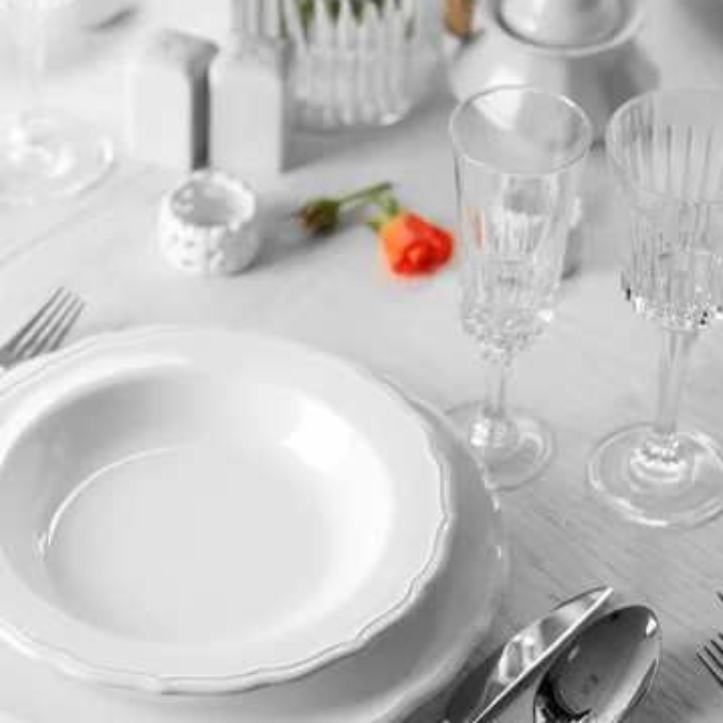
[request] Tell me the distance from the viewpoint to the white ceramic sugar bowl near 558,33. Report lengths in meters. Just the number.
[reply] 1.40
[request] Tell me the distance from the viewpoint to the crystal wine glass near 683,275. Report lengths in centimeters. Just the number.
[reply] 118
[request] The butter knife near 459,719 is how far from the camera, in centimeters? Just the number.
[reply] 111
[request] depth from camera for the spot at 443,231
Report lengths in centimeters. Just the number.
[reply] 137
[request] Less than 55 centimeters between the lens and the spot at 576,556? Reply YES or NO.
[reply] NO.
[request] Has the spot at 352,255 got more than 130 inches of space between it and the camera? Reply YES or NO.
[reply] NO.
